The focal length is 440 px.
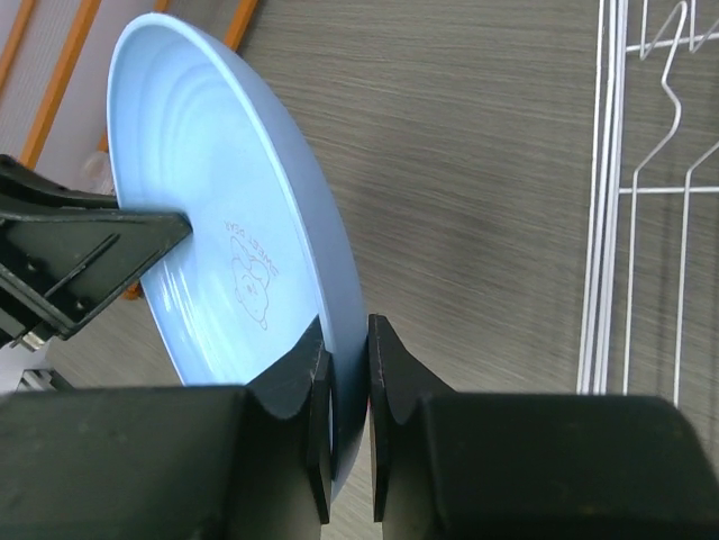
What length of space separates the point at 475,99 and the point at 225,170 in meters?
0.294

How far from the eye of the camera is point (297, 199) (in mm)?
101

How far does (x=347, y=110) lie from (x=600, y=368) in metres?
0.335

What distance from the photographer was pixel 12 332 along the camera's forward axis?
0.224m

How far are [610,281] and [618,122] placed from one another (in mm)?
125

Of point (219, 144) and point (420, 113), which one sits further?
point (420, 113)

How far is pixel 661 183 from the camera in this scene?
32.3 centimetres

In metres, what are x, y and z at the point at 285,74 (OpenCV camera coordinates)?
(-0.087, -0.225, 0.506)

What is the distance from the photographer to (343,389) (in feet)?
0.360

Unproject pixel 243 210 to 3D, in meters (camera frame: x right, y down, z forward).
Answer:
(-0.048, -0.024, 0.179)

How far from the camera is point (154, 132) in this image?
198 mm

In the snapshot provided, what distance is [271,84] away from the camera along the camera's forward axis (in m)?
0.514

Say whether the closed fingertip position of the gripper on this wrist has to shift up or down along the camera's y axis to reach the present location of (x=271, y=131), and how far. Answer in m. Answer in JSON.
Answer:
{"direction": "up", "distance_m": 0.051}

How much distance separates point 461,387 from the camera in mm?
369

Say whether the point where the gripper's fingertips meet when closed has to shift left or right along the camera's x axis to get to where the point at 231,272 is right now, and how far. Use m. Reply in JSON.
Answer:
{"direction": "left", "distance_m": 0.058}

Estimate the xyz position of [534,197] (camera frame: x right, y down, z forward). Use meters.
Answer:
(0.143, -0.059, 0.363)

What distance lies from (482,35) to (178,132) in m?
0.326

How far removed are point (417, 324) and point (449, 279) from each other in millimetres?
49

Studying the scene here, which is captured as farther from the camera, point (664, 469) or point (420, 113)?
point (420, 113)

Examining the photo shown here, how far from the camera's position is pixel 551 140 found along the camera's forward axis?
1.190 feet

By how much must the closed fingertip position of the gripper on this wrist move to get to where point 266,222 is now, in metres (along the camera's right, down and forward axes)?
(-0.033, -0.036, 0.018)

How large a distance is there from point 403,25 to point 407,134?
119 mm

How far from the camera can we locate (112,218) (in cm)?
22.2

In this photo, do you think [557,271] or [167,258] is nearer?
[167,258]

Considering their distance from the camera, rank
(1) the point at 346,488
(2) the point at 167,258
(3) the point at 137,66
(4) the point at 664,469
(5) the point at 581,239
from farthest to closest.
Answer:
(1) the point at 346,488 → (5) the point at 581,239 → (2) the point at 167,258 → (3) the point at 137,66 → (4) the point at 664,469

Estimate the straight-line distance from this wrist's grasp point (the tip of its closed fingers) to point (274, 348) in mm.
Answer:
60

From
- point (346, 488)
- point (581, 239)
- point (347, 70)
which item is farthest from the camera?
point (347, 70)
